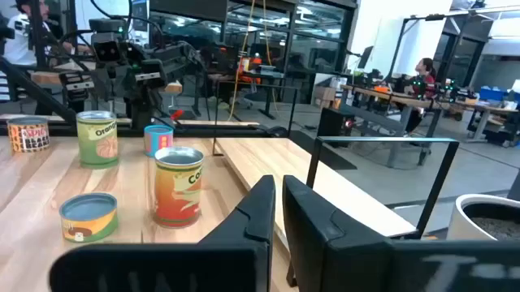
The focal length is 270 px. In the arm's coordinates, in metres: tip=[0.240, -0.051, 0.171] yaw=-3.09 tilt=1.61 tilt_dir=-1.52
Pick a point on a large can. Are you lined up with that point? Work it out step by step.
Large can: at (177, 159)
Spot straight below the gripper: below the image
Error right in the image ≈ -0.108 m
Error up in the image ≈ 0.244 m
Image right, in the arm's axes = (cos(yaw), sin(yaw)) = (cos(-3.09), sin(-3.09)) = (-0.999, -0.052)
Image up, in the arm's axes = (-sin(yaw), cos(yaw)) = (0.052, -0.999)
Move = error right × image right + error up × image up = -0.108 × (-0.999, -0.052) + 0.244 × (0.052, -0.999) = (0.121, -0.238) m
Target = tip + move = (0.240, -0.051) + (0.121, -0.238) = (0.361, -0.289) m
Length of the move = √(0.121² + (-0.238)²) = 0.267 m
Lined up (within 0.02 m)? 0.267 ≥ 0.02, so no
